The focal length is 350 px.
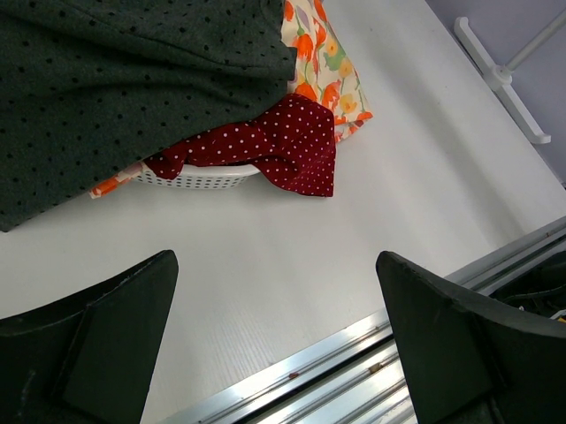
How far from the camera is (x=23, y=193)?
0.325 metres

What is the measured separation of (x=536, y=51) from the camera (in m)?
0.726

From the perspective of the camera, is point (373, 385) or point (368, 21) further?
point (368, 21)

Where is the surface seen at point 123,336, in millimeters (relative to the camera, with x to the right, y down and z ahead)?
(-46, 35, 98)

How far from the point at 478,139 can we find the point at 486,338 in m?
0.701

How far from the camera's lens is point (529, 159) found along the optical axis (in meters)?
0.689

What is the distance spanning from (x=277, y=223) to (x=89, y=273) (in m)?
0.224

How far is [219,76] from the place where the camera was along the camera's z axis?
1.026 ft

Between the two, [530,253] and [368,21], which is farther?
[368,21]

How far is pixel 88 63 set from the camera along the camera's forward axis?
27.8cm

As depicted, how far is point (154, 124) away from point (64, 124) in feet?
0.278

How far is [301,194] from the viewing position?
0.487m

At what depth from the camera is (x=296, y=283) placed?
0.430m

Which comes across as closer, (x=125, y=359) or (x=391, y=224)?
(x=125, y=359)

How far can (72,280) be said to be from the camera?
1.167ft

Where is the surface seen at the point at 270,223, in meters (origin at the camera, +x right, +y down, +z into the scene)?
(-0.018, 0.011, 0.453)

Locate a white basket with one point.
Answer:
(203, 178)

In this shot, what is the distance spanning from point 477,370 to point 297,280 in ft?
1.182
